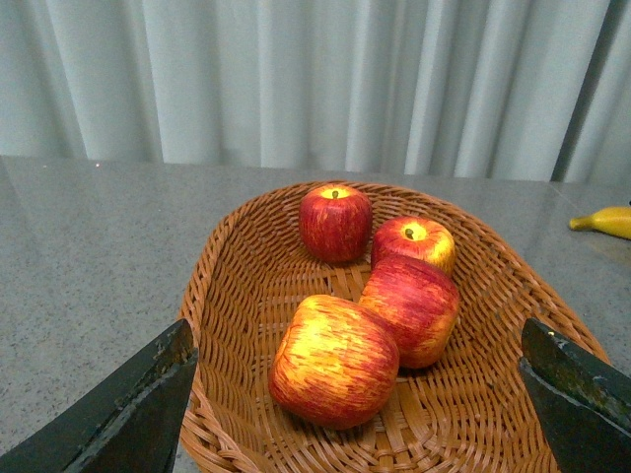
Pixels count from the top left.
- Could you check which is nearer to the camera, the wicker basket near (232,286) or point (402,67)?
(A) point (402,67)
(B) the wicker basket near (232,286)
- (B)
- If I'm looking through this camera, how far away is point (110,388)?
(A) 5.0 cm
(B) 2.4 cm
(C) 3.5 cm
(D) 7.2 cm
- (D)
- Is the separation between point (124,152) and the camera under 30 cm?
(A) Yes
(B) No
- (B)
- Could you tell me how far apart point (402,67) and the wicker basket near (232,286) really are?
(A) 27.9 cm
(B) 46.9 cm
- (B)
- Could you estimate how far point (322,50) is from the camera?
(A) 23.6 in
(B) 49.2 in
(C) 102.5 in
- (A)
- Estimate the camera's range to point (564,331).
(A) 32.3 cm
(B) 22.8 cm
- (B)
